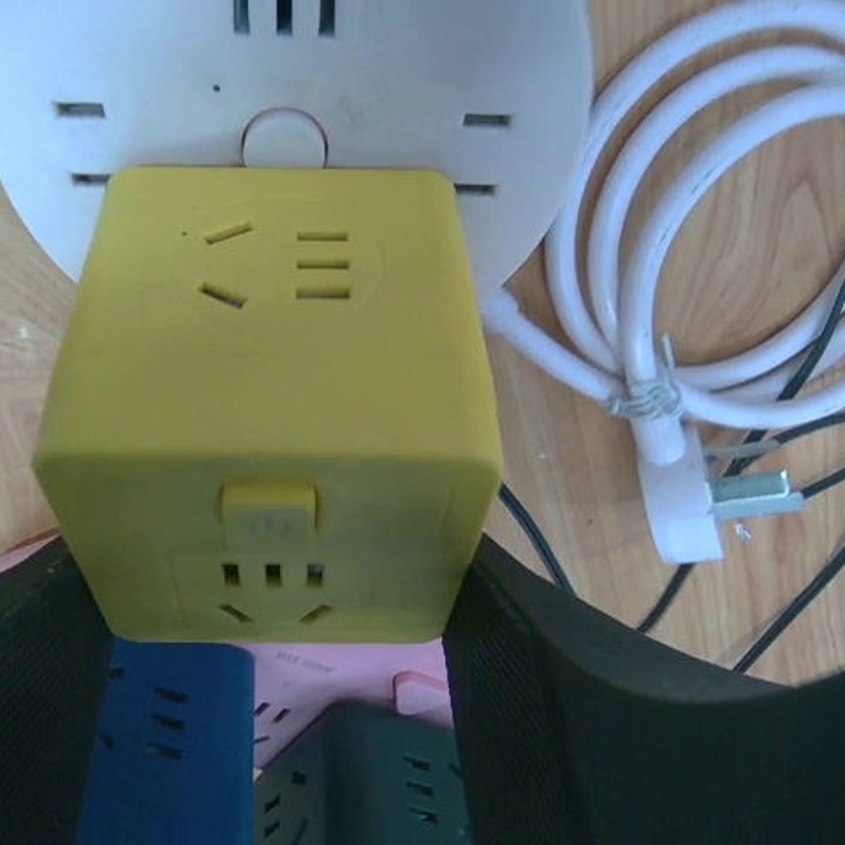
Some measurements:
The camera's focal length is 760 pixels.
Which side of the photo is the yellow plastic cube socket not on, right or left?
Right.

If you listed the objects in the order a Hebrew reader scans a line, which comes last, the yellow plastic cube socket or the plug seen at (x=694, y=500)?
The yellow plastic cube socket.

Shove the round white socket disc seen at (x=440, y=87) away from the plug: does it go left or right in this picture?
Left.

Scanning the photo from top to bottom, which of the round white socket disc or the yellow plastic cube socket would you reach first?
The round white socket disc.

Using top-left origin pixel coordinates, which of the round white socket disc or the plug has the maximum vertical coordinate?
The plug.

